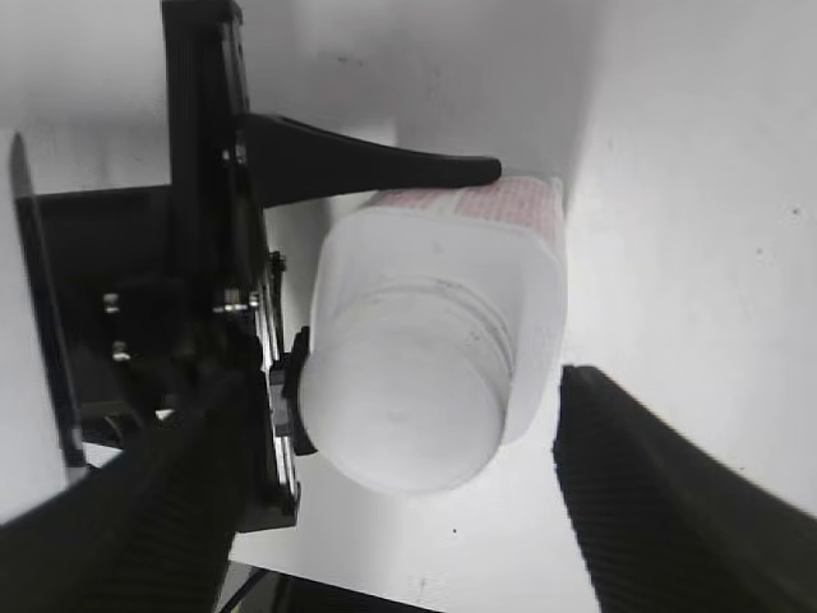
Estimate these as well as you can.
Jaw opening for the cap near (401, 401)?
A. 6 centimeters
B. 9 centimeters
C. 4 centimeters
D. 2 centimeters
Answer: C
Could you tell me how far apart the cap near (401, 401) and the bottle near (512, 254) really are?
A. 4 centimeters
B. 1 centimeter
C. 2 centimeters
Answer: A
